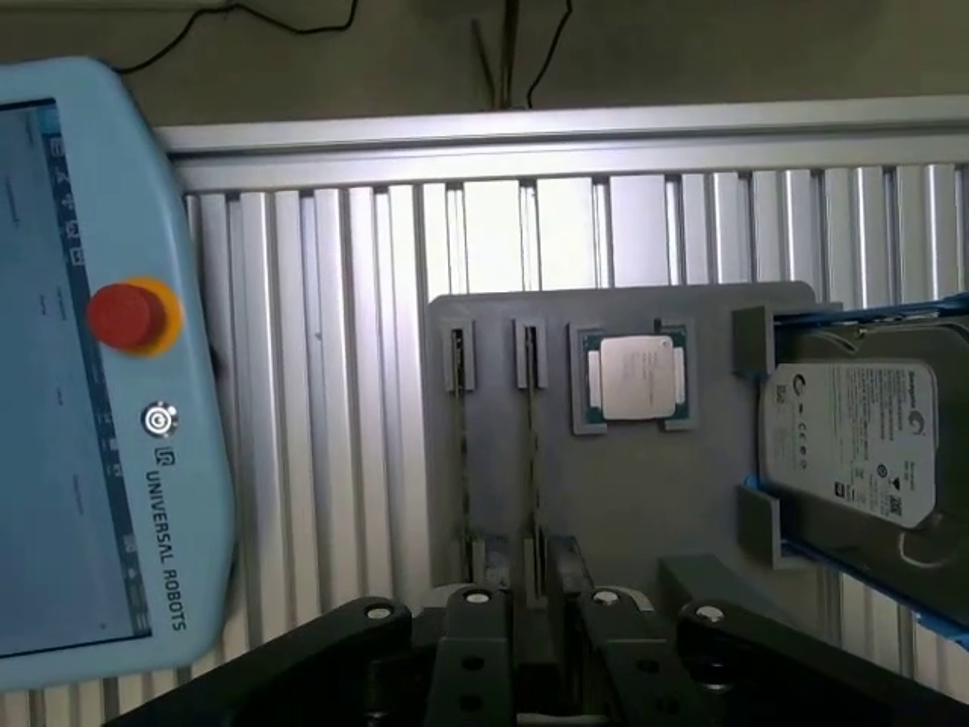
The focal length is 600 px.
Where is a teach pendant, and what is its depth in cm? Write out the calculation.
Pixel: (106, 380)
Edge pixels: (117, 78), (117, 674)
Apparent size = 674 - 78 = 596 px
Actual size ≈ 28.8 cm
Distance from the camera = focal length · actual size / apparent size = 600 · 28.8 / 596 = 29.0 cm
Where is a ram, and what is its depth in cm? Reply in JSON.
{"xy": [533, 455], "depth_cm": 31.2}
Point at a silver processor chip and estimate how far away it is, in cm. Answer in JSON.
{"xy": [635, 377], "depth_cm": 30.2}
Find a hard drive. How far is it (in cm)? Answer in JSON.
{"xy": [865, 439], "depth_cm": 22.9}
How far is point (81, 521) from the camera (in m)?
0.289
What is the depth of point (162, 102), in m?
1.154
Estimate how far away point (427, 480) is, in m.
0.323
